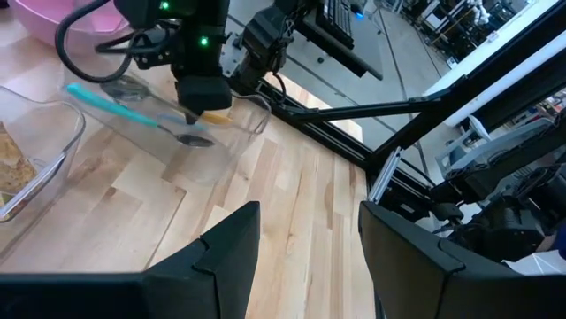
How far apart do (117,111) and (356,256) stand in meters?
0.471

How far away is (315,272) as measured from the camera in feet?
1.506

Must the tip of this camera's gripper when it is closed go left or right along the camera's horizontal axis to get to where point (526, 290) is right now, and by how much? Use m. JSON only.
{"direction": "right", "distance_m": 0.025}

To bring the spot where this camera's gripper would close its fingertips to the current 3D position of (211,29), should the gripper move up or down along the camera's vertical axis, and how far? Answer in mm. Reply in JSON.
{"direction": "up", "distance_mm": 179}

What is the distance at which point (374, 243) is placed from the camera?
0.300ft

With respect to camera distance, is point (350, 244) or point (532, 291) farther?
point (350, 244)

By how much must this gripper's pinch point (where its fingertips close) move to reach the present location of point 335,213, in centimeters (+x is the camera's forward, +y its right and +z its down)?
(45.7, 8.9, 8.3)

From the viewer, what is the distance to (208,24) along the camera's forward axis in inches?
13.37

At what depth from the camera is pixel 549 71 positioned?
3.268m

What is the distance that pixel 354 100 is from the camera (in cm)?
302.6

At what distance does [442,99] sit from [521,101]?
3.687m

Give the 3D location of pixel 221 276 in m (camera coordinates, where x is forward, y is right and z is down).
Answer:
(0.062, -0.014, 0.025)

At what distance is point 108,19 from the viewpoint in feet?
1.425

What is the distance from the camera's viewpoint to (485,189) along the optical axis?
658mm

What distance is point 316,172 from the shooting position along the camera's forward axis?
2.001 feet

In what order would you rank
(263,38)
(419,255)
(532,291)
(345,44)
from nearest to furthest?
(532,291) < (419,255) < (263,38) < (345,44)

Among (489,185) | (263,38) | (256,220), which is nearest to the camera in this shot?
(256,220)

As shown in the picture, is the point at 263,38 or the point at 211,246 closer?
the point at 211,246

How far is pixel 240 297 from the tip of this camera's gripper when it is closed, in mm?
43

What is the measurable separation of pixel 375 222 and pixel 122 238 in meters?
0.337

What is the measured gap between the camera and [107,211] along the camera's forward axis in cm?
34.3

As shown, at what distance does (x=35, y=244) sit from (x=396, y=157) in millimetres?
646

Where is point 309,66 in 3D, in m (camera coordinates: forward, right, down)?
(2.944, 0.252, -0.987)

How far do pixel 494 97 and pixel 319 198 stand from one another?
3898 mm

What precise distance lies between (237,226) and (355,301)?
1.502 ft

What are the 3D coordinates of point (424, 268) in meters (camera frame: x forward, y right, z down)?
(0.065, 0.032, 0.024)

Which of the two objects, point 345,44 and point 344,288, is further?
point 345,44
